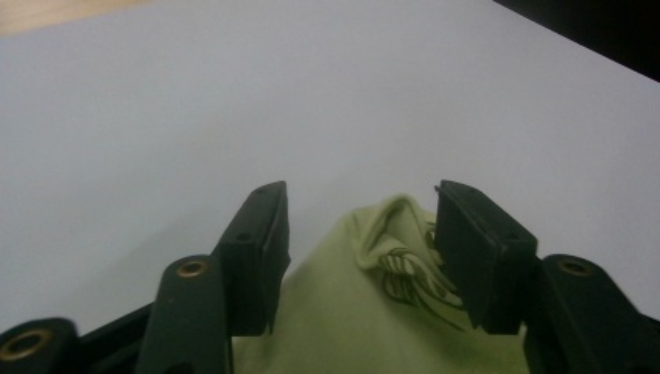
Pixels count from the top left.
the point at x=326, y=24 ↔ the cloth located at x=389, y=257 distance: 0.215 m
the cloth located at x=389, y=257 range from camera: 0.124 m
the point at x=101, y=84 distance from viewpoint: 0.192 m
